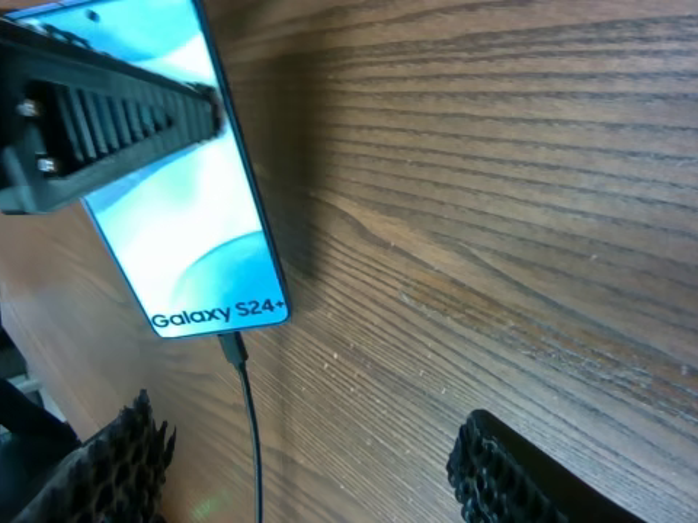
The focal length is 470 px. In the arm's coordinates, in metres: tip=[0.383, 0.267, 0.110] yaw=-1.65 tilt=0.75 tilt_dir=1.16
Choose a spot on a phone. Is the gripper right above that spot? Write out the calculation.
Phone: pixel (188, 205)
Where the gripper would land: (526, 302)
Error right in the picture ≈ -0.119 m
Error up in the picture ≈ 0.035 m
Picture right, in the arm's axes = (cos(yaw), sin(yaw)) = (cos(-1.65), sin(-1.65)) = (-0.079, -0.997)
Picture up, in the arm's axes = (-sin(yaw), cos(yaw)) = (0.997, -0.079)
Move = error right × picture right + error up × picture up = -0.119 × (-0.079, -0.997) + 0.035 × (0.997, -0.079) = (0.044, 0.116) m
Goal = tip + move = (0.383, 0.267) + (0.044, 0.116) = (0.427, 0.383) m
Distance to move = √(0.044² + 0.116²) = 0.124 m
Lined up (within 0.02 m)? 0.124 ≥ 0.02, so no
